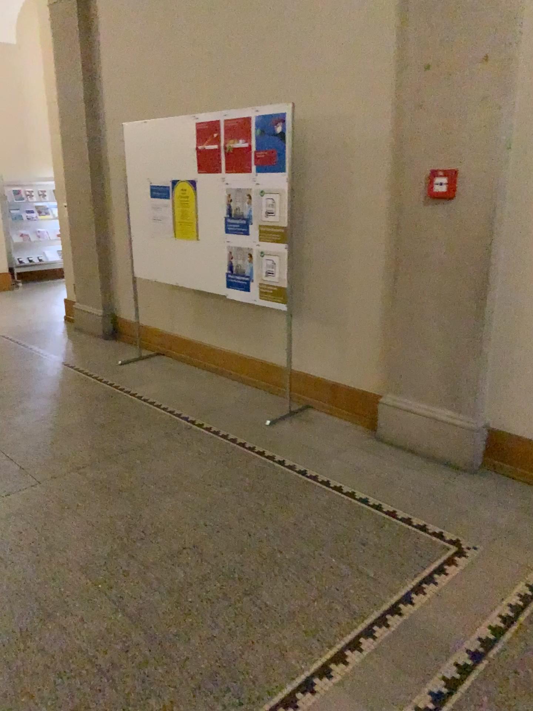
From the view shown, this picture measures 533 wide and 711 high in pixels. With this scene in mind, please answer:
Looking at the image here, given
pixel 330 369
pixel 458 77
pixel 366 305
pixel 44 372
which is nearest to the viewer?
pixel 458 77

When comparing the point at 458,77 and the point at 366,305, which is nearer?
the point at 458,77

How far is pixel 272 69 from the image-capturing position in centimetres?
380

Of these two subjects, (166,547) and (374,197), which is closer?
(166,547)

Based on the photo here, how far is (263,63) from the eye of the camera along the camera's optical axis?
12.6ft

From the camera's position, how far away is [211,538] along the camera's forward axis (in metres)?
2.57

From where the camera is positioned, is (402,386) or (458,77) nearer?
(458,77)

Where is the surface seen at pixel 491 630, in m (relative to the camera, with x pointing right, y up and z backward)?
(0.79, -0.98, -2.05)

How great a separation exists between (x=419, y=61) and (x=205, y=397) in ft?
8.24

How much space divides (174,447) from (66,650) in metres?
1.56

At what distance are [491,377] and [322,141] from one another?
1737 millimetres

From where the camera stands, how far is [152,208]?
4.59 metres

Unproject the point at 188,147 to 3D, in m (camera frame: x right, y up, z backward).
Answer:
(-0.54, 1.42, -4.16)

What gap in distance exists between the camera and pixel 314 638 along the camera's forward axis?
79.1 inches

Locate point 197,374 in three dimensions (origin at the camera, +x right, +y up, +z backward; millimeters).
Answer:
(-547, -218, -4719)

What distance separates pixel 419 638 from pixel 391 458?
4.47 feet

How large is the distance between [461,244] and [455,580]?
1607 millimetres

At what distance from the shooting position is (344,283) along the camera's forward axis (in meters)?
3.72

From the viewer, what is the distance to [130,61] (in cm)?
493

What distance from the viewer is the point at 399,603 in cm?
218

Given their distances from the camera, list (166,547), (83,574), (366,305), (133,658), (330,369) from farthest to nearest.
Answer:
(330,369) > (366,305) > (166,547) > (83,574) > (133,658)

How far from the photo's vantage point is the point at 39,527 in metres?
2.66

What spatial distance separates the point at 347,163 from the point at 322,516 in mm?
2051
